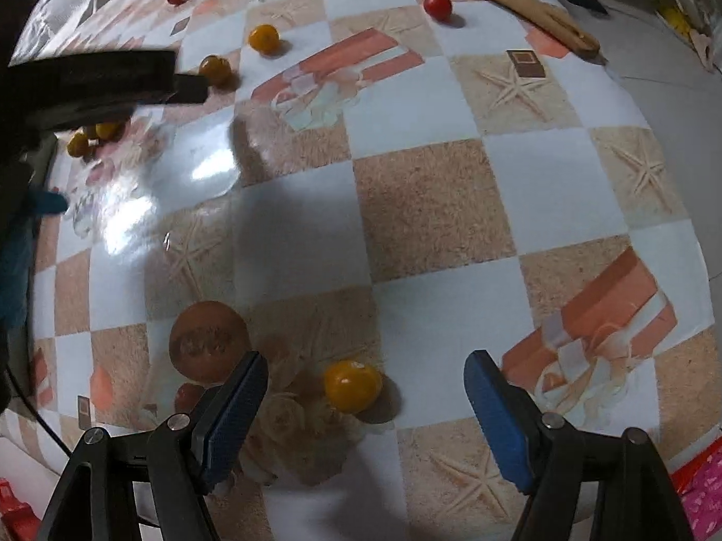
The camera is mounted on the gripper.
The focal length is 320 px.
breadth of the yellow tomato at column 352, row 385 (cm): 2.3
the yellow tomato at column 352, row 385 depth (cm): 11.6
